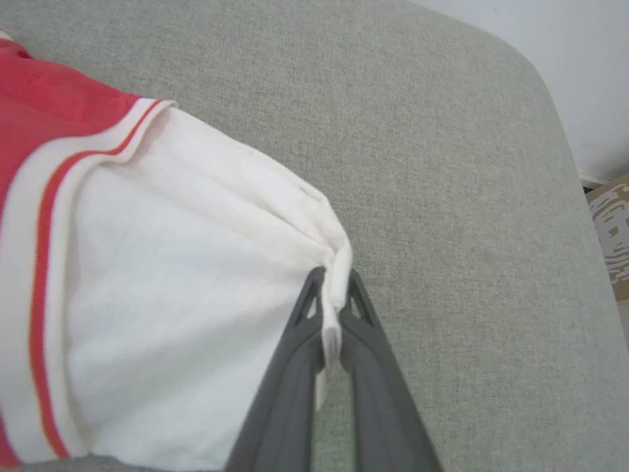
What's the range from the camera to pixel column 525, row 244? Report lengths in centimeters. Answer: Around 19.7 centimeters.
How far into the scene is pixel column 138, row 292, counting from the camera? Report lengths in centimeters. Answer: Around 11.0 centimeters.
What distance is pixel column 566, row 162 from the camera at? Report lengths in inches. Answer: Around 10.1 inches.
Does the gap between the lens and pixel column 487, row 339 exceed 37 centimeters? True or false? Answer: False.
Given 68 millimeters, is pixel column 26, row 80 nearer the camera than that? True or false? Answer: False.
